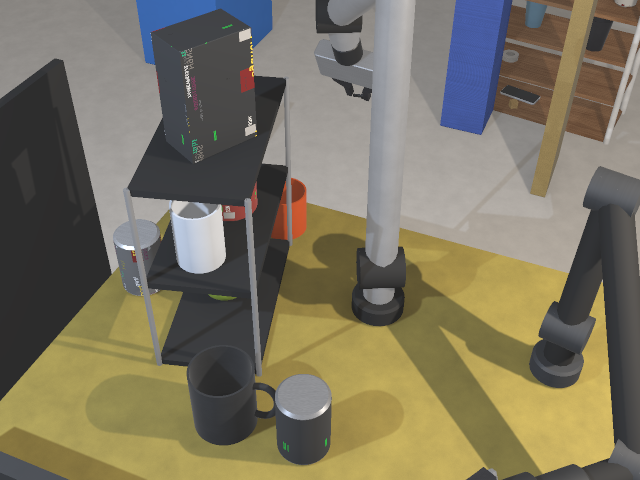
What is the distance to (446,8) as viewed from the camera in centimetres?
364.5

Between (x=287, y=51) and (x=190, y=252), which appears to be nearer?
(x=190, y=252)

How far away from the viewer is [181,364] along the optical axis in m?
1.217

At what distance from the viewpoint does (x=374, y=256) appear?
47.73 inches

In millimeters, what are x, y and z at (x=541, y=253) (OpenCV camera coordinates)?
(665, 41, 2424)

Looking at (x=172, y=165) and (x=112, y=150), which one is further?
(x=112, y=150)

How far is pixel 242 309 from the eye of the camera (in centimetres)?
129.4

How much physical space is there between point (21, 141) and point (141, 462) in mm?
706

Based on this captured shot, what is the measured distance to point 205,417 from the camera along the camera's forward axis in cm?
108.0

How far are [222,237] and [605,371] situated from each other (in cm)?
61.0

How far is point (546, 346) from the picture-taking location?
1184 millimetres

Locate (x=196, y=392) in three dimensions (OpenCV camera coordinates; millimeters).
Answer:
(-161, 199, 1053)

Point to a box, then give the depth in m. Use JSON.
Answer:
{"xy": [206, 83], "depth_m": 0.985}

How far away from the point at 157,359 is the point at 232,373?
136 mm

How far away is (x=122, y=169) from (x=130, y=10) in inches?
47.17

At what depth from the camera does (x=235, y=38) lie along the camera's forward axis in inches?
38.47

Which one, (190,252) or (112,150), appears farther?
(112,150)

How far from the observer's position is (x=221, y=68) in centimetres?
98.8
